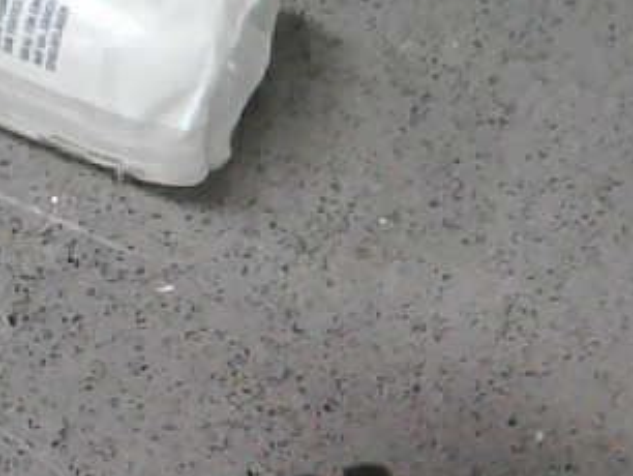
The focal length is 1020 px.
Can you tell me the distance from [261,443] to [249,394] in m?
0.015

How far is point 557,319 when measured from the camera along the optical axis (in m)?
0.314

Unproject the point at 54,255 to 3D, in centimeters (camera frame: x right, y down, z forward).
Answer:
(-7.8, 0.5, 30.7)

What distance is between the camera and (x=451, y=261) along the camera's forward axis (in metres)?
0.317

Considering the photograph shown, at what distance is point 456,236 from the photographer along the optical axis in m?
0.320

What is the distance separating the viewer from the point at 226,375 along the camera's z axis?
0.300 m

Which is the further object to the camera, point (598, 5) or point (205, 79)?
point (598, 5)

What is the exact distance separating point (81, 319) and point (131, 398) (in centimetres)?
2.8

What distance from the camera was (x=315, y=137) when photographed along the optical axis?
1.075 ft

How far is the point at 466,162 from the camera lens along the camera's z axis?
329mm

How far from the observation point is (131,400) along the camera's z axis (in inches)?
11.61

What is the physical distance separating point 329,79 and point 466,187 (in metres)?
0.057

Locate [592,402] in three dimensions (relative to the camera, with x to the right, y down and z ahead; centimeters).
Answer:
(8.4, 5.0, 30.6)

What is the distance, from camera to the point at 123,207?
1.032 ft

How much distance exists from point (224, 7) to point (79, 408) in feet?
0.395

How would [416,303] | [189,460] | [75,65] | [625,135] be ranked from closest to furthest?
[75,65] < [189,460] < [416,303] < [625,135]

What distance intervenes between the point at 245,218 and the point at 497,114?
91 mm

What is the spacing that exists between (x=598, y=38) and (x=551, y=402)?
0.420 ft

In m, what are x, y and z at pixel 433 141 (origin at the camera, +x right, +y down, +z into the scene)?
(0.038, -0.031, 0.331)

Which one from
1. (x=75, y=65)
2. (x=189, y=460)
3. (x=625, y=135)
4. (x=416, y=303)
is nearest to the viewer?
(x=75, y=65)

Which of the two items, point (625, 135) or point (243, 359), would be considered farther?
point (625, 135)

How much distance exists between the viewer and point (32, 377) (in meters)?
0.295

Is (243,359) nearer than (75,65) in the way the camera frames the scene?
No
